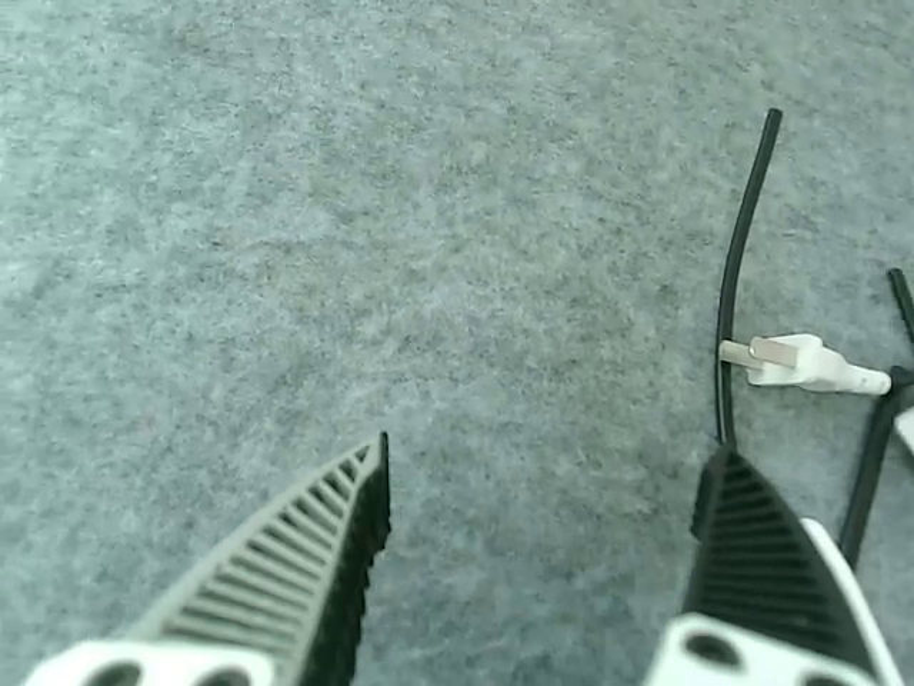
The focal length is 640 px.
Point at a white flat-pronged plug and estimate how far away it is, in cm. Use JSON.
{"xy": [800, 365], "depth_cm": 18.8}
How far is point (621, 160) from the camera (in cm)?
23.8
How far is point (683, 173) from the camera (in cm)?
24.1
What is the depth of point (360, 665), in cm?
15.2
